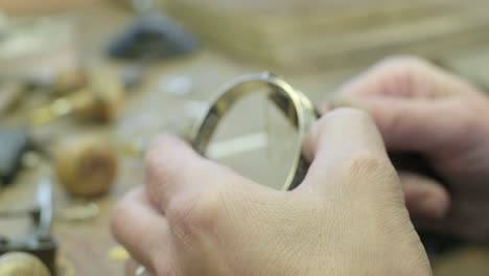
The distance between the lens and the scattered tool located at <86, 101> is 0.692 metres.
